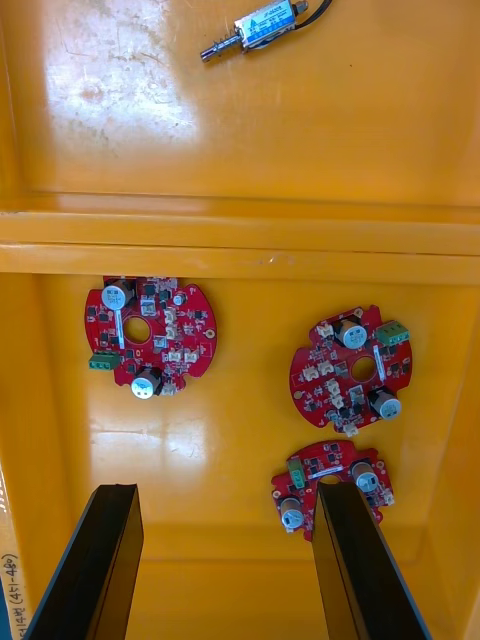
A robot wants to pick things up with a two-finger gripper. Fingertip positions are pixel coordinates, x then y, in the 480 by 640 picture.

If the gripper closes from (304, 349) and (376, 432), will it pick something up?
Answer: No

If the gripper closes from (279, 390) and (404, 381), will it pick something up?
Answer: Yes

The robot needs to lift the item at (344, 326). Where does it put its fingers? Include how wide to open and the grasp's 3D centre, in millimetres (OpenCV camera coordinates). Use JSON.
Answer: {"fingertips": [[279, 378], [402, 391]], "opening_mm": 90, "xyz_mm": [79, 53, 281]}

